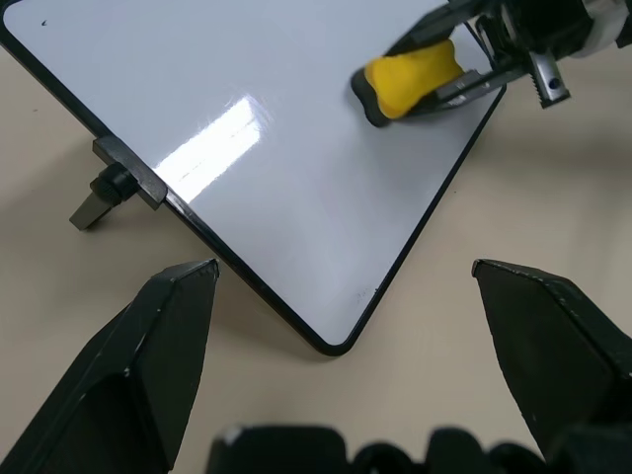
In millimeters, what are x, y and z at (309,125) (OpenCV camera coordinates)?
(-4, -58, 198)

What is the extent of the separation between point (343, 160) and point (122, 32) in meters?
0.113

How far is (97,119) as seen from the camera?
0.146m

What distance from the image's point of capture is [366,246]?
202mm

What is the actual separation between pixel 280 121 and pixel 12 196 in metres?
0.182

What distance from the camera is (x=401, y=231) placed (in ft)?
0.712

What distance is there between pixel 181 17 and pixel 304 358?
6.51 inches

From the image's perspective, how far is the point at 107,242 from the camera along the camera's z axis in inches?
8.58

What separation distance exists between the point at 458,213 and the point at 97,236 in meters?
0.214

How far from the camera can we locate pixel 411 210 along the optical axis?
22.5cm

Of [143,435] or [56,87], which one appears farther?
[56,87]

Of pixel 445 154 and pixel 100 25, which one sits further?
pixel 445 154

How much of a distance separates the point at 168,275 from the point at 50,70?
0.372 ft

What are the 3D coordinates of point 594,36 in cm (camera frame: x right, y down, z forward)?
(14.6, -10.9, 20.4)

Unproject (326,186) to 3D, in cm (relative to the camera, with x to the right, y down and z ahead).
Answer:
(0.4, -2.7, 19.7)

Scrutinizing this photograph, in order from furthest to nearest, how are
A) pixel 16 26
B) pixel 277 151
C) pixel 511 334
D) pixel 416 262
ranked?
pixel 416 262 → pixel 277 151 → pixel 16 26 → pixel 511 334

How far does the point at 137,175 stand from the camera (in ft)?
0.483

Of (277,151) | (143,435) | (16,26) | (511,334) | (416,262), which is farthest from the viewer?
(416,262)

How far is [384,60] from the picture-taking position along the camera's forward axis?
0.211m

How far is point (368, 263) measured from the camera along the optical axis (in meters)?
0.201

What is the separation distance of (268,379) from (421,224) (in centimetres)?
12.0

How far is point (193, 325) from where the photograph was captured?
0.083 metres

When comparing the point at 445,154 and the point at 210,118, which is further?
the point at 445,154
